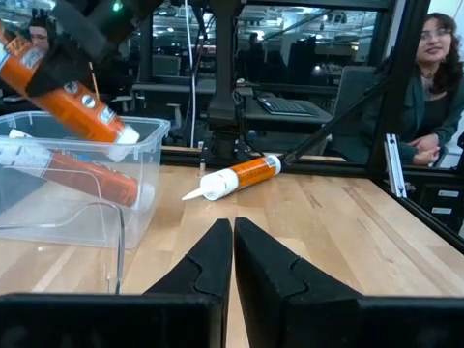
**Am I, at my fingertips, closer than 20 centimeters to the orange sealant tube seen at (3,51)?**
No

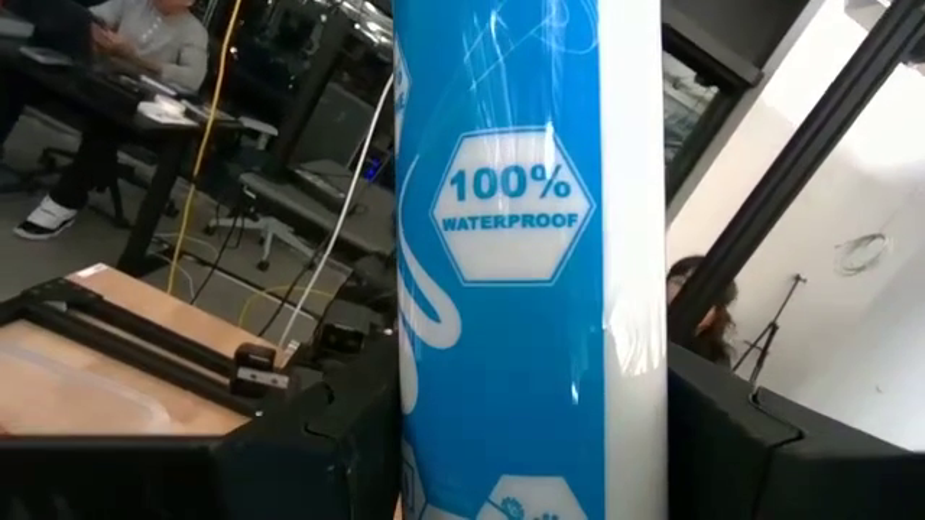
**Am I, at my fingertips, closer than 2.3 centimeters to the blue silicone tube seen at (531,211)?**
No

